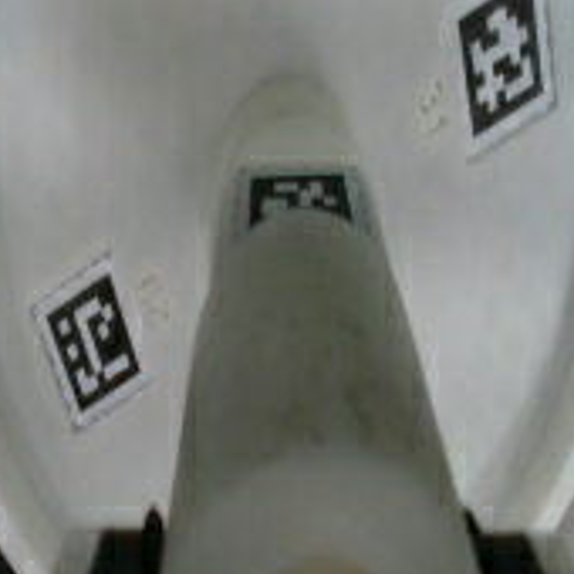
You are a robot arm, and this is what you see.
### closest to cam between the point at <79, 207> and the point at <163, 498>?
the point at <79, 207>

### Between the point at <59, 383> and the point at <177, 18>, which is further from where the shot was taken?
the point at <59, 383>

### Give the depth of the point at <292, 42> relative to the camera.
14.5 cm

